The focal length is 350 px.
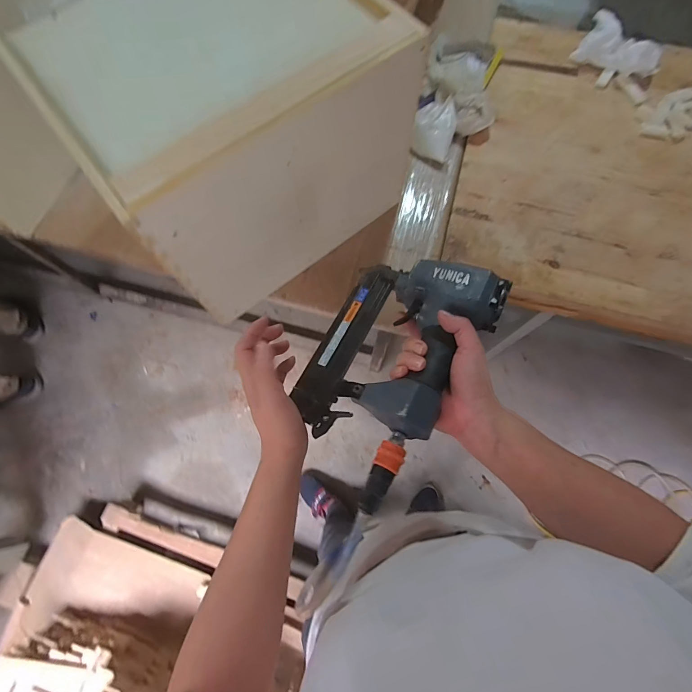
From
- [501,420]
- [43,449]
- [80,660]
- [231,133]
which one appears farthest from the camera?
[43,449]

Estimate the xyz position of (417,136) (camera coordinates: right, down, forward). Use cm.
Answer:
(13.5, -39.6, 66.2)

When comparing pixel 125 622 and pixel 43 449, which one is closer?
pixel 125 622

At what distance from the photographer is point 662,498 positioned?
1207 mm

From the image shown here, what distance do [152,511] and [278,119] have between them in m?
1.279

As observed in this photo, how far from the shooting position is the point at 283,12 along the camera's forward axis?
1.198 feet

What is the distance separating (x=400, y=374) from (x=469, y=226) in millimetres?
411

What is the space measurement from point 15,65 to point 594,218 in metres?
0.848

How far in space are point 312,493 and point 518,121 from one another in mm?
1182

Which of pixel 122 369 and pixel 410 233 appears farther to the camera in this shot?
pixel 122 369

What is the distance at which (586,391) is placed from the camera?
4.205 ft

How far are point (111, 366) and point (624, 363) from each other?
75.33 inches

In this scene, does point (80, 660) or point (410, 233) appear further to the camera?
point (80, 660)

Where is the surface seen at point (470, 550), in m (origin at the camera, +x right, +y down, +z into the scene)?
(0.107, 0.175, 0.299)

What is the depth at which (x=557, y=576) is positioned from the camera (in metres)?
0.228

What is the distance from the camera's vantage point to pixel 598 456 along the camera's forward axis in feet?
4.182

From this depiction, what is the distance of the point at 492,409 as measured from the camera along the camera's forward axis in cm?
31.9

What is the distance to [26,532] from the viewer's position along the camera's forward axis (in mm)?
1190

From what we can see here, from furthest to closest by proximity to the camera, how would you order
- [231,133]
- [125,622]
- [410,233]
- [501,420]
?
[125,622] > [410,233] > [231,133] > [501,420]

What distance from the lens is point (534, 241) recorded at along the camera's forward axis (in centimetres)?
61.6

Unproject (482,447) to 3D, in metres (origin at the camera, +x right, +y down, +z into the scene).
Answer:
(0.125, 0.094, 0.321)

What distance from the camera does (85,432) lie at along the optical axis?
1.298 metres

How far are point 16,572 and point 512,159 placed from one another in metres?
1.731
